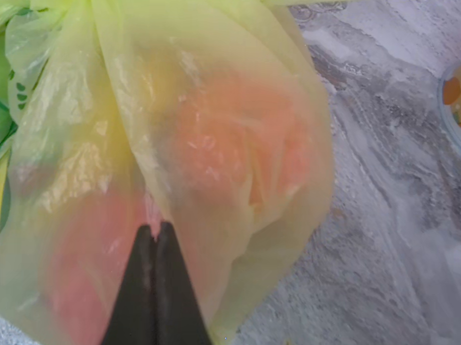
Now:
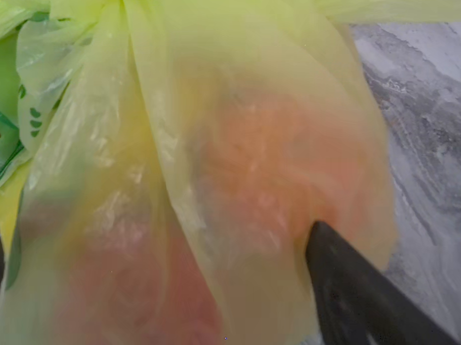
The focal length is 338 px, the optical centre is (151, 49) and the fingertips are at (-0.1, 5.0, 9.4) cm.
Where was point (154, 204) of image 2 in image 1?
[117, 151]
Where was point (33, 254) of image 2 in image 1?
[19, 202]
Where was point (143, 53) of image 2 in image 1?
[105, 31]
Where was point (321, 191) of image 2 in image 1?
[255, 135]
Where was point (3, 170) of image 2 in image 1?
out of view
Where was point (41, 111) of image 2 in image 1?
[25, 85]
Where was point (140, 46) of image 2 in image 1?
[103, 26]
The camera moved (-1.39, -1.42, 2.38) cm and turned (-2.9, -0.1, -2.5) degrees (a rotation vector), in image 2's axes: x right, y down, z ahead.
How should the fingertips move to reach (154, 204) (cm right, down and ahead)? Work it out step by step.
Match in image 1: (117, 151)
Lens distortion: small
Without the rotation = (117, 151) rotated by (2.9, 0.1, 2.5) degrees = (114, 131)
Disparity in y = 131 - 204 = -73 px
Pixels from centre = 131 - 49 = 82 px
Depth = (focal length * move down - pixels from centre * move ahead) / disparity = (338 * (-1.42) - 82 * 2.38) / (-73) = (-479.96 - 195.16) / (-73) = -675.12 / (-73) = 9.2 cm
Right of the camera ~ 0.1 cm
Down from the camera ~ 4.0 cm
Offset = (right, down, depth) - fingertips = (0.1, 4.0, 9.2) - (-0.1, 5.0, 9.4) = (0.2, -1.0, -0.2) cm
Between the fingers? maybe
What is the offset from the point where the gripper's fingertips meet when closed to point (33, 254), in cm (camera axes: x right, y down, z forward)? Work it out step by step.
Match in image 1: (19, 202)
Lens distortion: small
Without the rotation = (19, 202) rotated by (2.9, 0.1, 2.5) degrees = (16, 176)
Disparity in y = 176 - 254 = -78 px
Pixels from centre = 176 - 49 = 127 px
Depth = (focal length * move down - pixels from centre * move ahead) / disparity = (338 * (-1.42) - 127 * 2.38) / (-78) = (-479.96 - 302.26) / (-78) = -782.22 / (-78) = 10.0 cm
Right of the camera ~ -3.5 cm
Down from the camera ~ 5.7 cm
Offset = (right, down, depth) - fingertips = (-3.5, 5.7, 10.0) - (-0.1, 5.0, 9.4) = (-3.4, 0.7, 0.6) cm
Between the fingers? maybe
